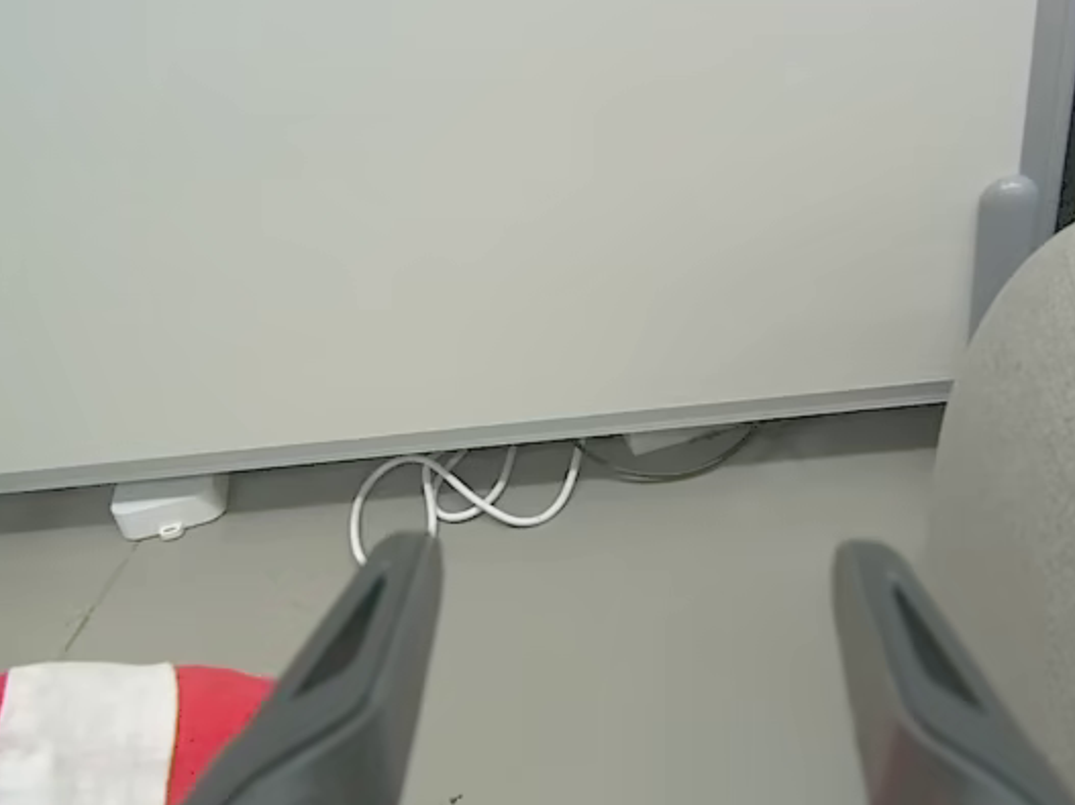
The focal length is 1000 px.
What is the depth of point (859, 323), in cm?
74.3
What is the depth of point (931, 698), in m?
0.083
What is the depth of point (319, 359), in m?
0.771
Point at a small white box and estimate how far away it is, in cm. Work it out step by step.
Location: (158, 508)
Edges: (113, 514), (225, 503)
Apparent size = √((225 − 113)² + (514 − 503)²) = 113 px
Real size ≈ 9.7 cm
Distance = focal length × real size / apparent size = 1000 × 9.7 / 113 = 85.8 cm
